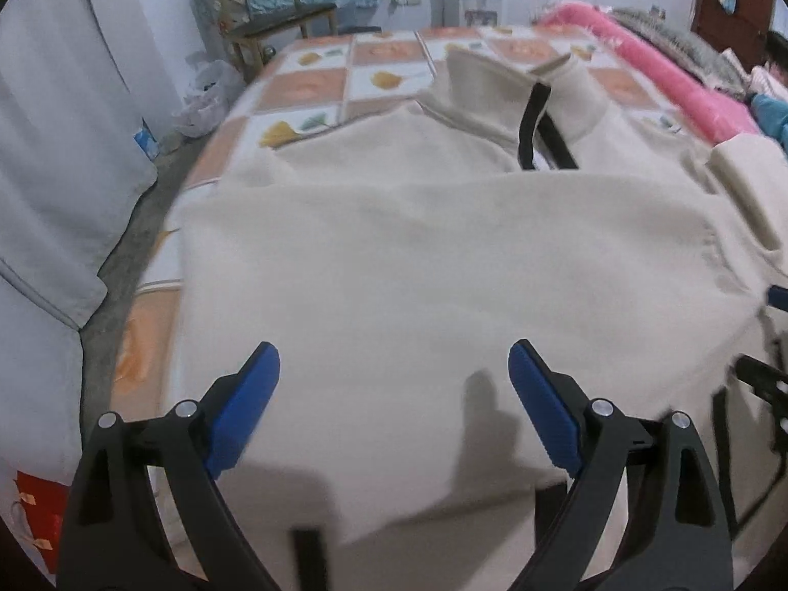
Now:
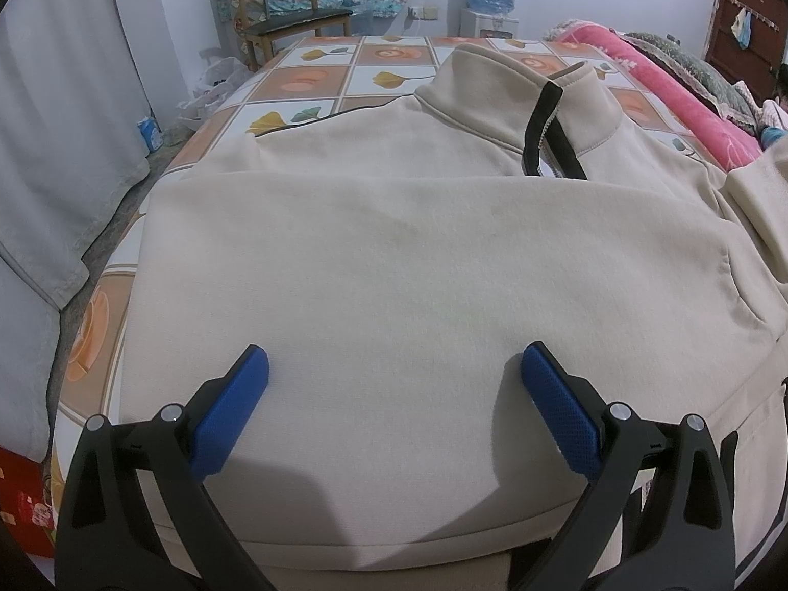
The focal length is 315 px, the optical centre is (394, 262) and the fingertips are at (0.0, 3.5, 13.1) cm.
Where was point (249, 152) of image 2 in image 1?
[271, 166]
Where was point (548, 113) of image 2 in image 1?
[539, 110]
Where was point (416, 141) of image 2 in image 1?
[421, 144]
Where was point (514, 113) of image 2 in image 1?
[508, 112]
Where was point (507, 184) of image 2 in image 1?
[506, 180]
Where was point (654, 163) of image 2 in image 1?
[641, 145]
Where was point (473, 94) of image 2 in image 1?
[470, 97]
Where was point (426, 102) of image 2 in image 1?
[428, 106]
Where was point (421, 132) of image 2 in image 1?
[426, 136]
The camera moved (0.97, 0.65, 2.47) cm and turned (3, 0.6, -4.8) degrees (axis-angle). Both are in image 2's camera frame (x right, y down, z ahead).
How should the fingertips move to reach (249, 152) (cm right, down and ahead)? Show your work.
In image 1: (271, 166)
Lens distortion: too large to triangulate
Depth by eye: about 16.9 cm
Right of the camera: about -8.9 cm
Down from the camera: about -6.7 cm
Offset = (right, down, depth) - fingertips = (-8.9, -6.7, 16.9) - (0.0, 3.5, 13.1) = (-8.9, -10.2, 3.8) cm
Is that point where the fingertips would close? no
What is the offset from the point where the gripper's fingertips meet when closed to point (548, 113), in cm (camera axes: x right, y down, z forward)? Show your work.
In image 1: (539, 110)
Lens distortion: large, but it has little effect on this depth
With the camera's turn undone = (539, 110) rotated by (-3, -0.6, 4.8) degrees = (543, 143)
Disparity in y = 143 - 113 = 30 px
Pixels from centre = 143 - 262 = -119 px
Depth = (focal length * move down - pixels from centre * move ahead) / disparity = (315 * 0.65 - (-119) * 2.47) / 30 = (204.75 - (-293.93)) / 30 = 498.68 / 30 = 16.6 cm
Right of the camera: about 9.8 cm
Down from the camera: about -9.4 cm
Offset = (right, down, depth) - fingertips = (9.8, -9.4, 16.6) - (0.0, 3.5, 13.1) = (9.8, -12.9, 3.5) cm
Is that point where the fingertips would close? no
